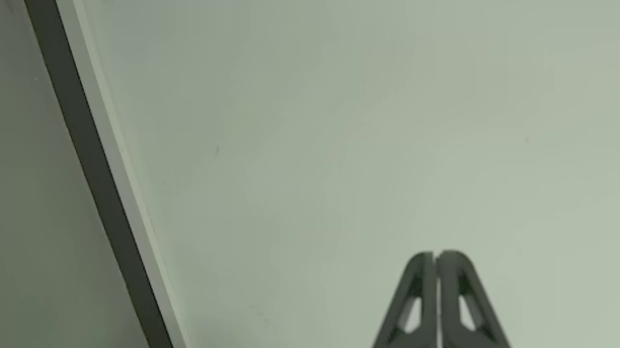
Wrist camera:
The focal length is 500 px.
Estimate how far from the lens the point at <318, 26> is. I need it in inches. Number only.
24.6
Estimate how far from the lens the point at <292, 201> is. I need it in inches. Number only.
28.8
Estimate how far from the lens the point at <398, 145> is. I need it in inches. Number only.
25.9
Estimate how far from the lens the point at <585, 208> is. I need it in inches. Number only.
24.8
Estimate how far from the lens the point at <499, 126> is. I need it in inches. Number only.
24.3
Estimate how far from the lens the point at <172, 37> is. I need it in inches. Number only.
26.6
